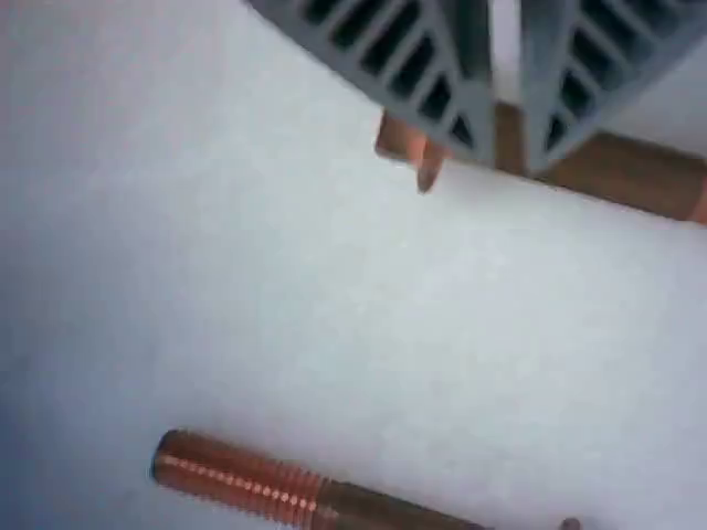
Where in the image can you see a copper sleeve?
(630, 177)

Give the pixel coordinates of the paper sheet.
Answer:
[220, 243]

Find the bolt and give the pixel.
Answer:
[265,488]

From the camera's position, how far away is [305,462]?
0.154m
